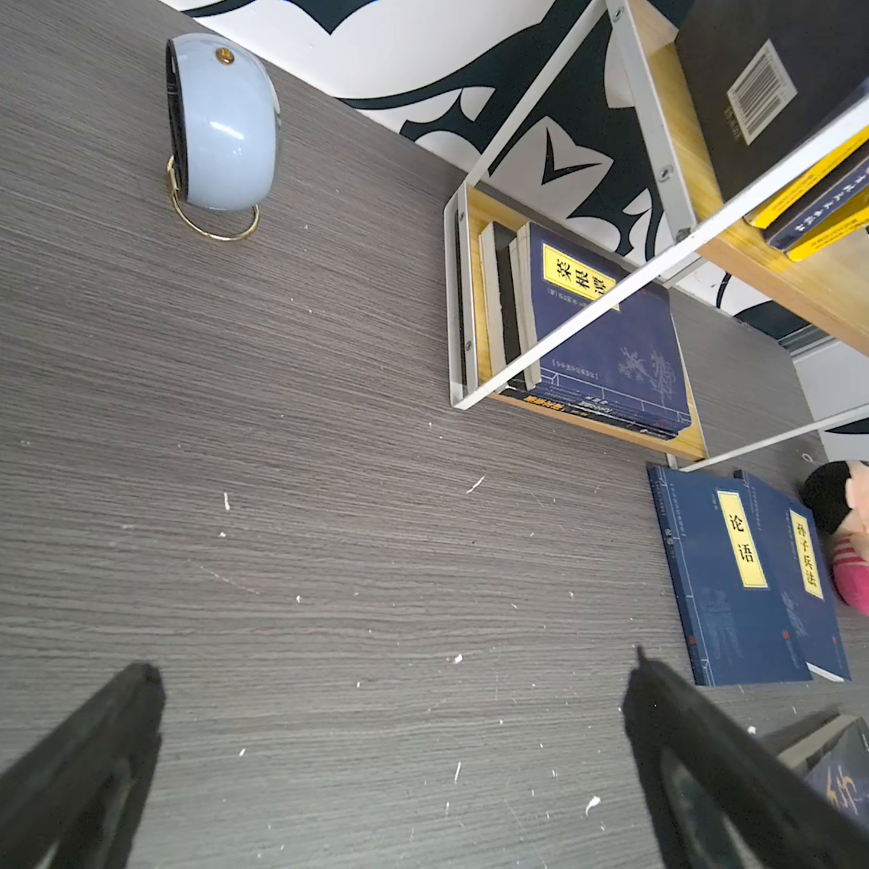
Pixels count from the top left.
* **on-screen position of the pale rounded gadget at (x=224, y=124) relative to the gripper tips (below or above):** above
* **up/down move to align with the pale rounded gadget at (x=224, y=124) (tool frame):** 4.0 in up
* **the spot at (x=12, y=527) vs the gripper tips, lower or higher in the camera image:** higher
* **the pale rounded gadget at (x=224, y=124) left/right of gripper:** left
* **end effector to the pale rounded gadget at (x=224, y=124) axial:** 9.7 in
